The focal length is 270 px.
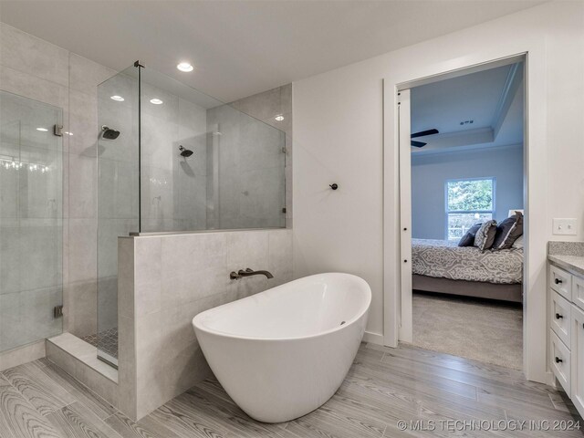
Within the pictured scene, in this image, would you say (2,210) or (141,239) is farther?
(2,210)

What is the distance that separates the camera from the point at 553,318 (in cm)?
168

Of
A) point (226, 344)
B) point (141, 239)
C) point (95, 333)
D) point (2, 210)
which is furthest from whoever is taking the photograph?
point (95, 333)

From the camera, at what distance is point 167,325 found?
5.12ft

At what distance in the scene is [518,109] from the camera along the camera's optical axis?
351cm

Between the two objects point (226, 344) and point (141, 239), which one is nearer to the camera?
point (226, 344)

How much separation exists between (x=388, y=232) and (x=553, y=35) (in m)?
1.67

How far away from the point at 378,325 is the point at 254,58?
260cm

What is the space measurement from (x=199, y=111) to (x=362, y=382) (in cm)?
239

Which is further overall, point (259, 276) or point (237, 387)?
point (259, 276)

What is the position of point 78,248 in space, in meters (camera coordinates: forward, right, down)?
(2.29, -1.81, 0.25)

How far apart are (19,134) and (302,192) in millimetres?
2291

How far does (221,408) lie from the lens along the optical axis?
1.52 m

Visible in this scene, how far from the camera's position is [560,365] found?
1.56m

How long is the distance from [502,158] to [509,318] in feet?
13.0

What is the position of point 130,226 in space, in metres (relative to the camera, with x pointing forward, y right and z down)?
(1.71, -1.02, 0.05)

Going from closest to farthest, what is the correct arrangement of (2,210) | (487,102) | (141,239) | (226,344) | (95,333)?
1. (226,344)
2. (141,239)
3. (2,210)
4. (95,333)
5. (487,102)

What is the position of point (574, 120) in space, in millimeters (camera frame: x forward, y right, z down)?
(1701, 1781, -619)

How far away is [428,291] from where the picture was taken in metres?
3.77

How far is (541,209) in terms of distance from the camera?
69.3 inches

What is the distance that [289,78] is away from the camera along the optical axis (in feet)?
9.07

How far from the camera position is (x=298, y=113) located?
110 inches

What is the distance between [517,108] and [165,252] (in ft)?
14.4
